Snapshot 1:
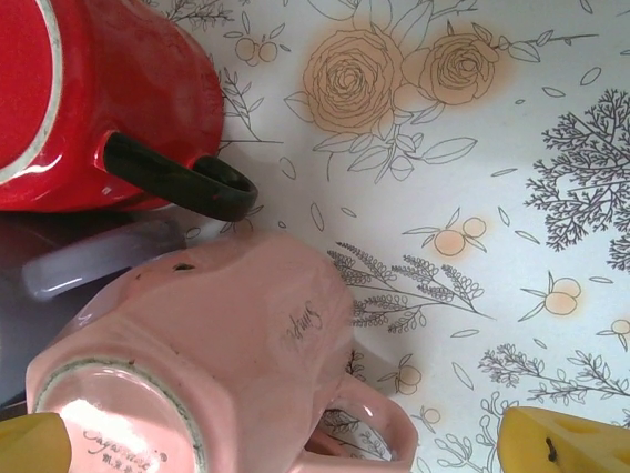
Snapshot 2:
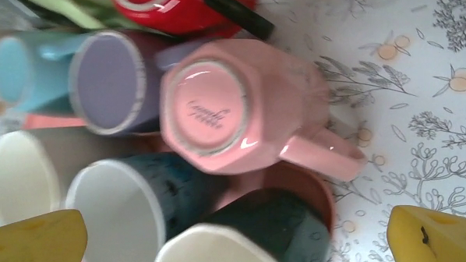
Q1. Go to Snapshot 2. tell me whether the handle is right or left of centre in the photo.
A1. right

